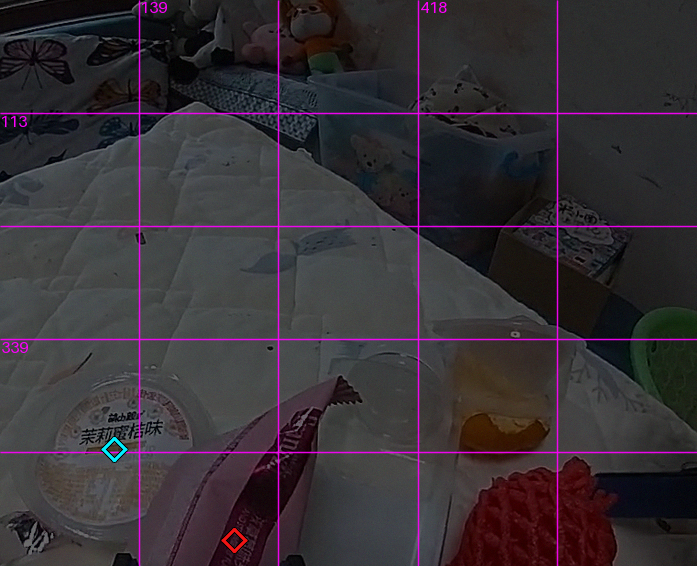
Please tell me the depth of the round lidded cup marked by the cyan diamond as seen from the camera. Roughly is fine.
about 17 cm
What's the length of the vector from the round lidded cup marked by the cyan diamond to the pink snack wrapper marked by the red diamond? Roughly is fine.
about 8 cm
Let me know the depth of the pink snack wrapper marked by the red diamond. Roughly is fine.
about 11 cm
